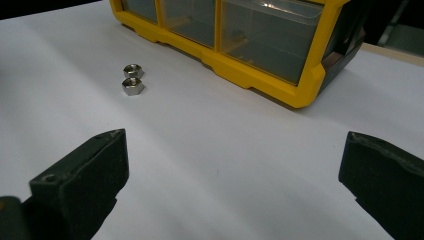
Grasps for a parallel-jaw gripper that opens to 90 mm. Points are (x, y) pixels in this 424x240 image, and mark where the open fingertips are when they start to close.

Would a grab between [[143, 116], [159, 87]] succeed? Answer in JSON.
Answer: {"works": false, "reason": "misses"}

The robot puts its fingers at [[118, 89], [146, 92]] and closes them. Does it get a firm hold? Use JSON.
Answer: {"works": true}

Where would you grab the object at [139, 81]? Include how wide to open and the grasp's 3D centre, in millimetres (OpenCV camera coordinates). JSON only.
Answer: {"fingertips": [[109, 90], [158, 88]], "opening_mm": 59, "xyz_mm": [-95, -37, 264]}

